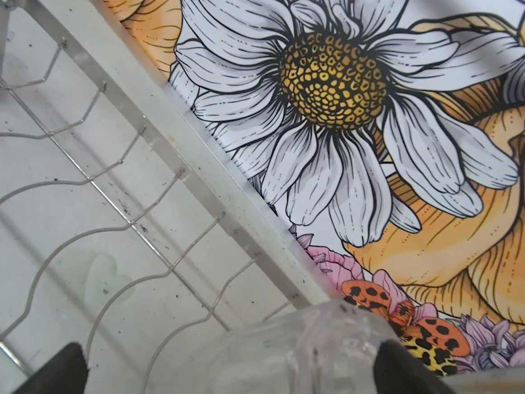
Projected onto the approach axis, the distance from the fingertips to the dish rack @ (46, 219) comes to 4.3 in.
In the left-right direction, the dish rack @ (46, 219) is displaced from the claw by 4.6 in left.
